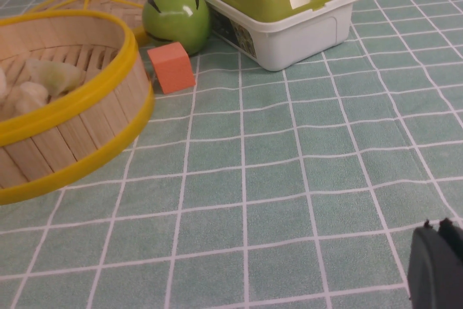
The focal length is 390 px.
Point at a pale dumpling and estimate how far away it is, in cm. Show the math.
Position in the image: (58, 75)
Edges: (51, 95), (55, 61)
Size in the image = sqrt((55 - 51)**2 + (95 - 61)**2) = 34 px
Physical size ~ 3.1 cm
Depth = focal length * physical size / size in the image = 390 * 3.1 / 34 = 35.6 cm
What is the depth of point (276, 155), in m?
0.322
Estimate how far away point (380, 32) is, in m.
0.465
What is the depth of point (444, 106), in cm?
35.2
